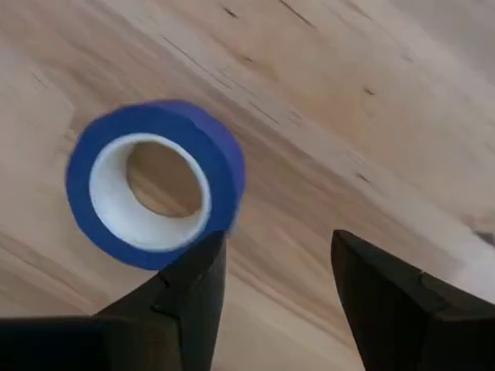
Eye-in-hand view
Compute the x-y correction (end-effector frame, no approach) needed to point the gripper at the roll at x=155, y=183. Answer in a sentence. In the plane at right angles to the fingers, the tool must move to align with the roll at x=155, y=183 by 5.0 centimetres left and 0.8 centimetres up.
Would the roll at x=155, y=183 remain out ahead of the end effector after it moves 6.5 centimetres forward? nope
